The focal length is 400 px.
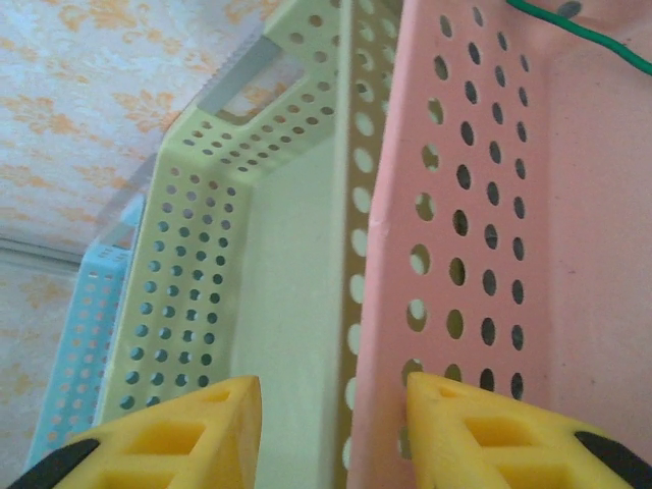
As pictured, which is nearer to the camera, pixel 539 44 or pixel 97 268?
pixel 539 44

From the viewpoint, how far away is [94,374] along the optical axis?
1.370ft

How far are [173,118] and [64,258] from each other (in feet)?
1.634

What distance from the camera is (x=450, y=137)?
11.9cm

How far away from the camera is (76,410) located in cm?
40.1

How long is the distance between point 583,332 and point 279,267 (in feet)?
0.625

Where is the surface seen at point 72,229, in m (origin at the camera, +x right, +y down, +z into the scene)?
(-0.357, -0.016, 0.548)

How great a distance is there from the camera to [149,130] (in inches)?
12.17

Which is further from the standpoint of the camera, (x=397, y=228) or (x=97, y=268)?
(x=97, y=268)

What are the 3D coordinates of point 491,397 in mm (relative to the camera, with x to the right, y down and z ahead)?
(31, 30, 76)

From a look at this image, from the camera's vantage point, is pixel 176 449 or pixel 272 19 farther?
pixel 272 19

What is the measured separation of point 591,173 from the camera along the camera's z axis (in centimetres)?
14.0

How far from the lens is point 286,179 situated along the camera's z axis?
0.985 ft

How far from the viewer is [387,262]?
0.096m

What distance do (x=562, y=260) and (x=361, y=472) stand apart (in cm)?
10.4

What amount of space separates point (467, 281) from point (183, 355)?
0.231 metres

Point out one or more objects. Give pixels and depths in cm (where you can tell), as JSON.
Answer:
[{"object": "pink basket", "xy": [458, 204], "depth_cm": 11.8}, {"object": "green wire", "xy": [581, 31]}, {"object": "yellow-green basket", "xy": [194, 234], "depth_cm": 29.9}]

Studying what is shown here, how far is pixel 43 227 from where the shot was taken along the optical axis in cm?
54.8
